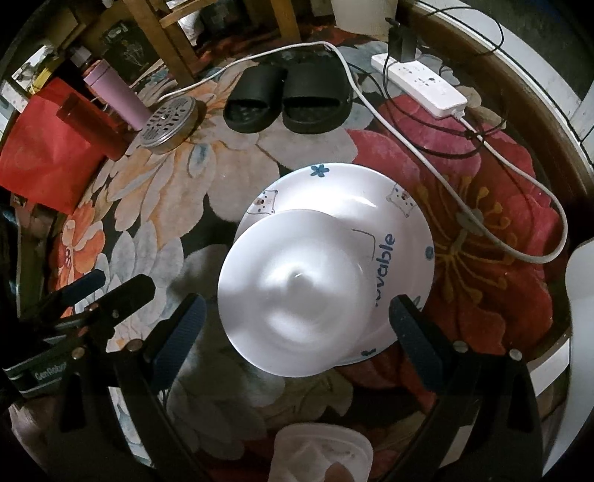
Question: Am I right that pixel [430, 295] is closer to the camera than pixel [278, 169], or not? Reply YES or NO.
Answer: YES

Question: Tell me the distance from the viewpoint to pixel [242, 261]. I need it in inches.
Answer: 6.8

Question: At what distance from the camera does pixel [115, 218] appear? I need it in inches.
Answer: 13.8

Question: Determine whether pixel [421, 407] is located at a distance greater than 5 inches from the camera. Reply YES or NO.
Answer: YES

